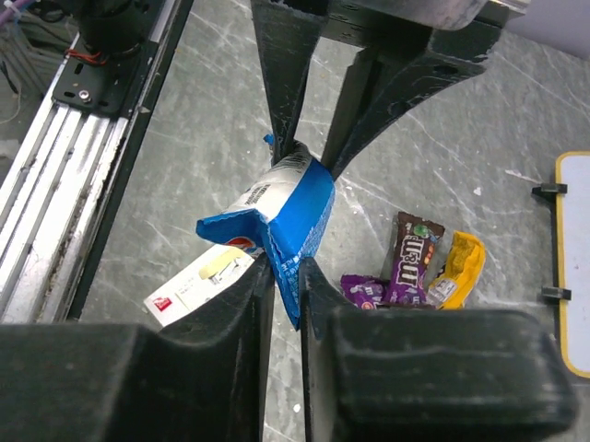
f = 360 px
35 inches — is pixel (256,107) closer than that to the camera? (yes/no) yes
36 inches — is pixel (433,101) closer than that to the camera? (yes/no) yes
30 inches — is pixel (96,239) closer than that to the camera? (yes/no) yes
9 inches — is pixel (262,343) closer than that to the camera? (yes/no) yes
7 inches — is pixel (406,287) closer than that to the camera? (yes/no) no
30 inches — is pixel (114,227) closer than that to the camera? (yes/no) yes
